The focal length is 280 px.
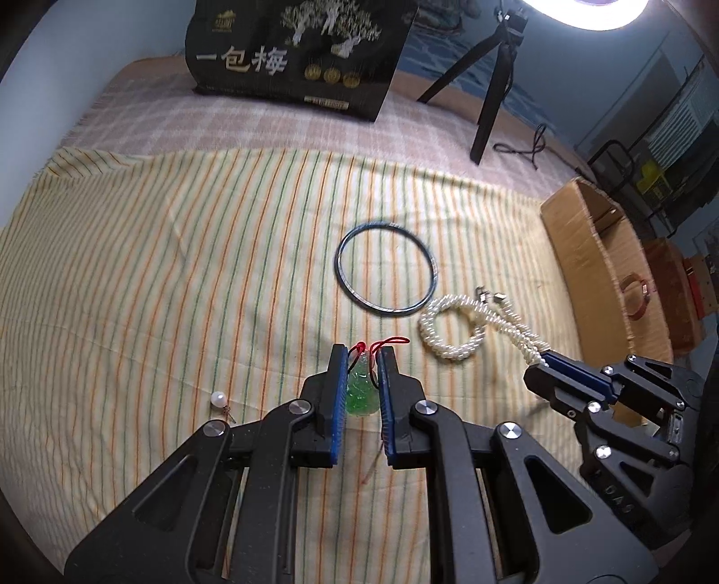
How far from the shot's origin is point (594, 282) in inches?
7.26

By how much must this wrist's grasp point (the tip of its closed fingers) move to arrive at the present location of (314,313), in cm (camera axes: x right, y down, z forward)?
(-2.6, -1.8, 2.9)

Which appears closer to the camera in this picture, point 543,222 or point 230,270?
point 230,270

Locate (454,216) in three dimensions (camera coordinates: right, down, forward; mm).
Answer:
(80, -57, 220)

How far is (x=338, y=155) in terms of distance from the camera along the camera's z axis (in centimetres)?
21.5

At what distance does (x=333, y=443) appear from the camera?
0.069 meters

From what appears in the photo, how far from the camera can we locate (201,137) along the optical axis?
0.195 m

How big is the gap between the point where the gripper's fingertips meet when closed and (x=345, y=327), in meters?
0.033

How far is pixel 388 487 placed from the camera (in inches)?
4.96

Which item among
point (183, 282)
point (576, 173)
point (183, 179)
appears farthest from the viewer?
point (576, 173)

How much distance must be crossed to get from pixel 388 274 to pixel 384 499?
0.469 feet

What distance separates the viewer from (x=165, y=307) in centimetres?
13.5

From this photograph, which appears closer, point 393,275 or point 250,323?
point 250,323

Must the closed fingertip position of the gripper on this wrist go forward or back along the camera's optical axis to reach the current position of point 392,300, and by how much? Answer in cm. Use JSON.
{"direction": "forward", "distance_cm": 4.5}

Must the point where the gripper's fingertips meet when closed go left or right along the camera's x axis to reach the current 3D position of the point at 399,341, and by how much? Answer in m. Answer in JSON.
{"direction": "right", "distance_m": 0.023}

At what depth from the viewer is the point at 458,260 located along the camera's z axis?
20.2 centimetres

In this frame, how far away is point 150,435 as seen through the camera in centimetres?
10.2

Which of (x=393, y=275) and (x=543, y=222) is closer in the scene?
(x=393, y=275)

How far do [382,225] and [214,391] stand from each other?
0.155m

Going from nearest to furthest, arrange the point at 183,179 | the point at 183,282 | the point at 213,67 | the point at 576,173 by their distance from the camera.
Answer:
the point at 183,282
the point at 183,179
the point at 213,67
the point at 576,173

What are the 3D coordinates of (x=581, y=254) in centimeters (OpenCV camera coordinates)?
(21.0, -2.7, 20.1)

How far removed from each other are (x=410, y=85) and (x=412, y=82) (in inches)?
0.69

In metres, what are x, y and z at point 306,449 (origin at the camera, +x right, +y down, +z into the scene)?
(-0.015, 0.046, 0.065)

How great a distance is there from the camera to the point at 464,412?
15.3 cm

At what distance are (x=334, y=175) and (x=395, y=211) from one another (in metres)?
0.056

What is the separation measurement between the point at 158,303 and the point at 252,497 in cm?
13.7

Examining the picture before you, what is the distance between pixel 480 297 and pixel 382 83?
218 mm
